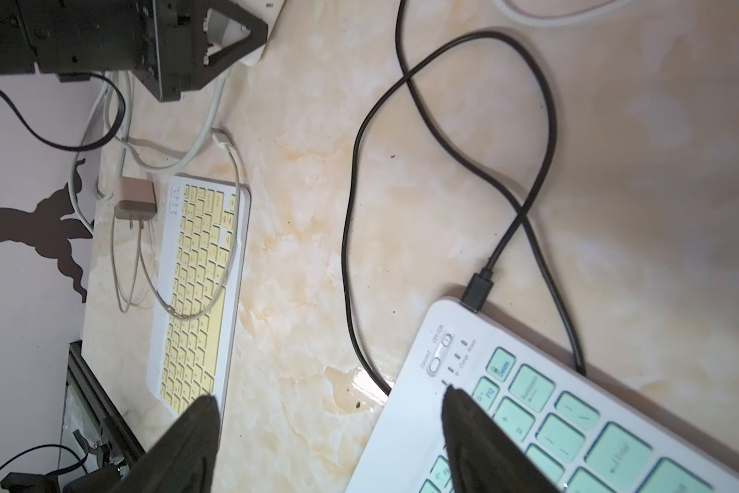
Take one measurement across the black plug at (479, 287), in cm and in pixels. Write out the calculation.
True size ≈ 2.1 cm
Edges: (469, 308), (488, 270)
Size in pixels = √((488 − 469)² + (308 − 270)²) = 42 px
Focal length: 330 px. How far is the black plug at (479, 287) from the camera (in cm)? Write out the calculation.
Depth = focal length × true size / size in pixels = 330 × 2.1 / 42 = 16.5 cm
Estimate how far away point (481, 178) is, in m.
0.179
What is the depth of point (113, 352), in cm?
49.6
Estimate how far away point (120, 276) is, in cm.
48.7
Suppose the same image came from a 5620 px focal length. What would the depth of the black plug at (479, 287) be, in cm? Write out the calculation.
Depth = focal length × true size / size in pixels = 5620 × 2.1 / 42 = 281.0 cm
